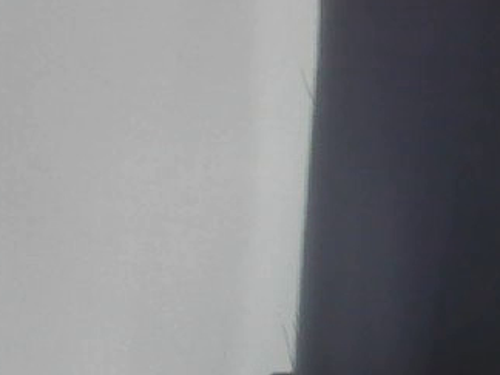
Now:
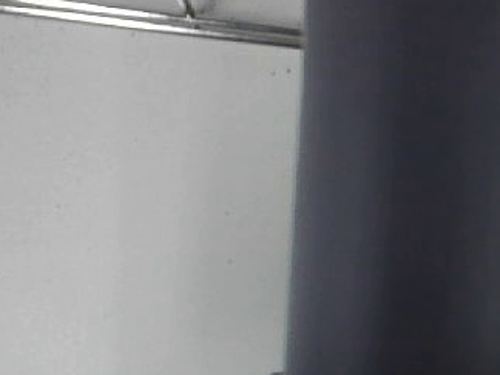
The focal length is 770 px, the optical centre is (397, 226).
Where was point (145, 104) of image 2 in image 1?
out of view
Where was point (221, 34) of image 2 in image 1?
out of view
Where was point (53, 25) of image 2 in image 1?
out of view
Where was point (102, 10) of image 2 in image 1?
out of view
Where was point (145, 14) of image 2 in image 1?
out of view
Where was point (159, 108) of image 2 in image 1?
out of view
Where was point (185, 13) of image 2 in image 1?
out of view
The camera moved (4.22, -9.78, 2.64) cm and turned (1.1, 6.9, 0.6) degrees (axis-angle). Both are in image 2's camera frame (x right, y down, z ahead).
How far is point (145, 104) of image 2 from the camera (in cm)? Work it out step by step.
Same point in image 1: out of view, so can't triangulate
Estimated depth ~ 21.7 cm
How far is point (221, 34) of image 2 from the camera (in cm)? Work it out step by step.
Same point in image 1: out of view, so can't triangulate
Estimated depth ~ 21.8 cm
